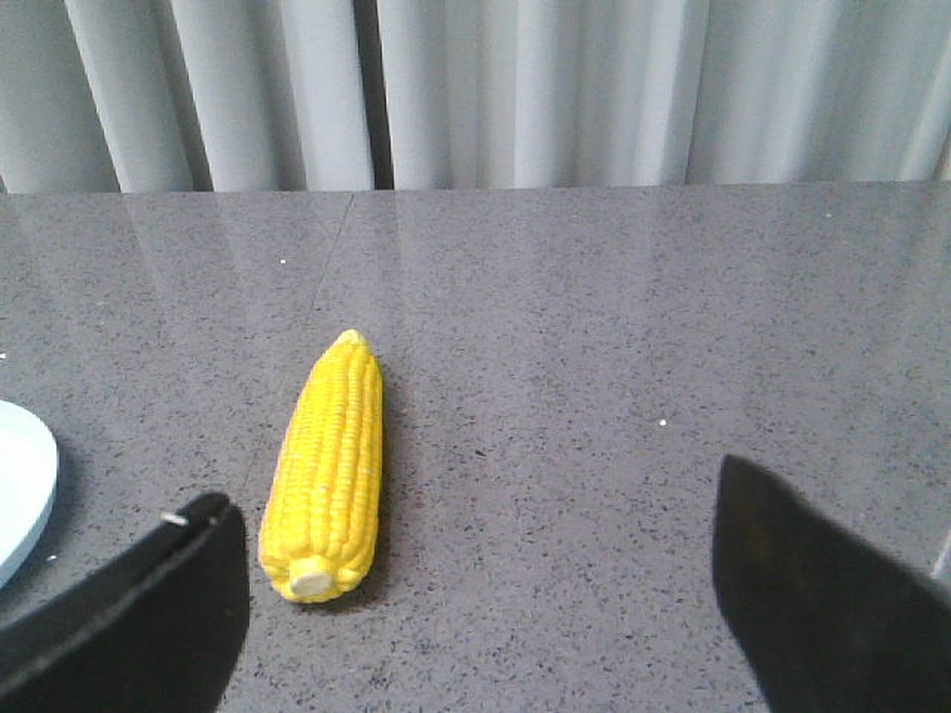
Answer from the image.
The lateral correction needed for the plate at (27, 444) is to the left.
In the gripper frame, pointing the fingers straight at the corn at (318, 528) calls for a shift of 0.07 m left and 0.11 m down.
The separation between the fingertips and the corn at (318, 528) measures 0.20 m.
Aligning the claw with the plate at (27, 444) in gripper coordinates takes 0.24 m left and 0.12 m down.
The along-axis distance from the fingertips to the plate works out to 0.25 m.
